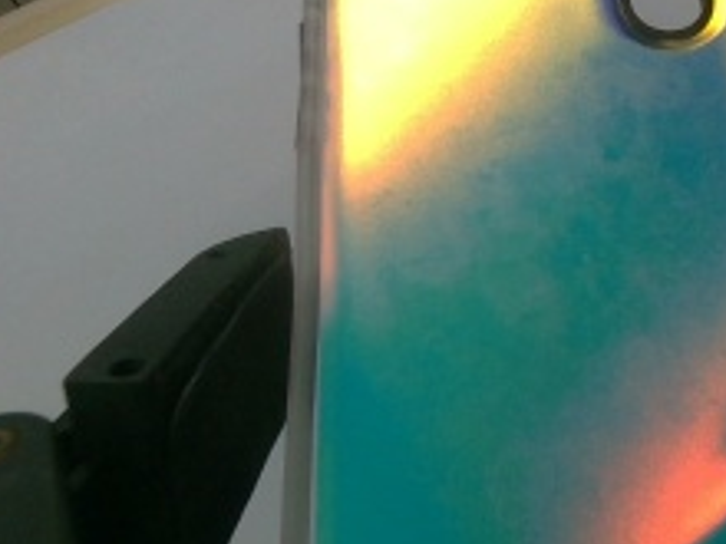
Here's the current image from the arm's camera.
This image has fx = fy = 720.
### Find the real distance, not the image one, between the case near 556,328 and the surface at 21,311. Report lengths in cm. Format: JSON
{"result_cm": 21.1}

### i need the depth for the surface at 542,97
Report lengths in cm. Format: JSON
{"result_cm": 9.1}

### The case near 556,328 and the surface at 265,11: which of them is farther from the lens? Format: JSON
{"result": "surface at 265,11"}

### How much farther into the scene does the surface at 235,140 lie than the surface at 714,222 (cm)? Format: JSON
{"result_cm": 19.1}

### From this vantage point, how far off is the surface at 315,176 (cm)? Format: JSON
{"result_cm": 9.3}

